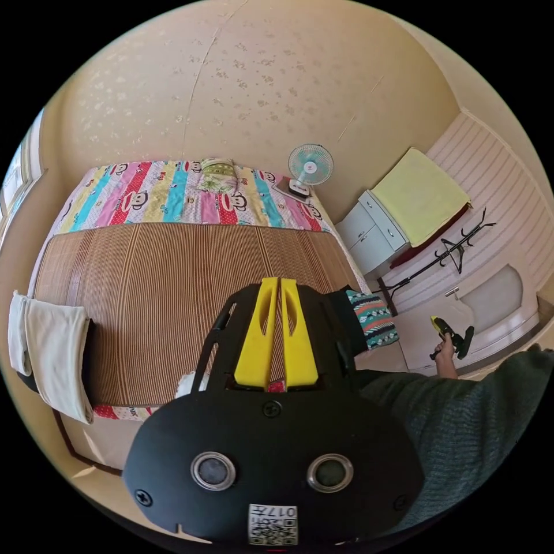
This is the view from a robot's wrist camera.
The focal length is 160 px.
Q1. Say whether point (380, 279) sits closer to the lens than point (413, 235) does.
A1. No

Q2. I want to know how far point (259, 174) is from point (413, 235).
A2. The straight-line distance between point (259, 174) and point (413, 235) is 1.78 m.

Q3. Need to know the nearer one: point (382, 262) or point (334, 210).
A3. Point (382, 262) and point (334, 210) differ in depth, and the closer of them is point (382, 262).

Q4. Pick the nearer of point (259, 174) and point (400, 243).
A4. Comparing point (259, 174) and point (400, 243), the smaller distance from the camera belongs to point (259, 174).

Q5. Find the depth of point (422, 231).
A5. The photo places point (422, 231) at a depth of 1.35 m.

